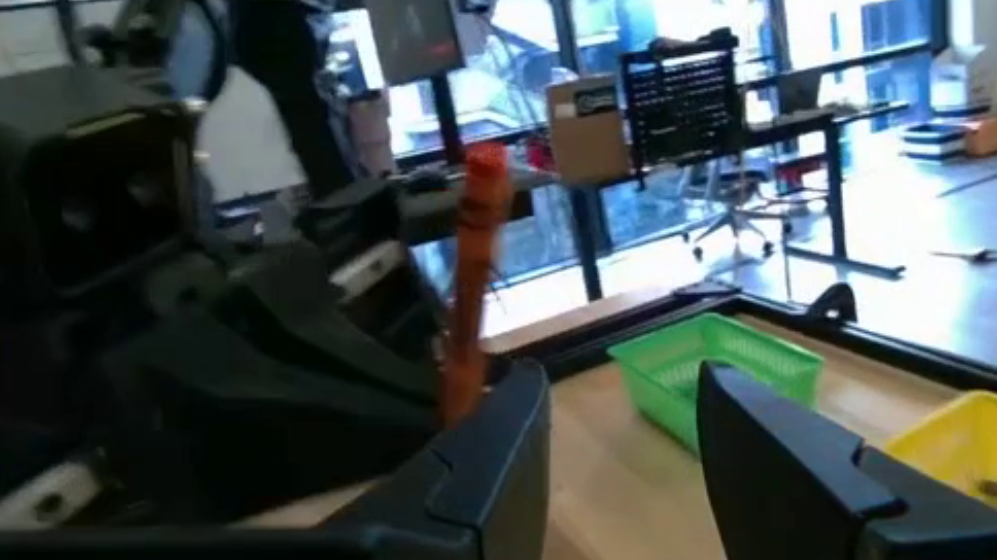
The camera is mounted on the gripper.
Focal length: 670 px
Question: Measure how far the crayon at pixel (468, 274) sits above or below the gripper's centerline in the wrist view.
Answer: Up: 0.008 m.

Question: Report the distance the crayon at pixel (468, 274) lies ahead of the fingertips along the gripper's heading.
Answer: About 0.031 m.

Question: Relative to the hand, does the crayon at pixel (468, 274) fall on the left or right?
Answer: Left.

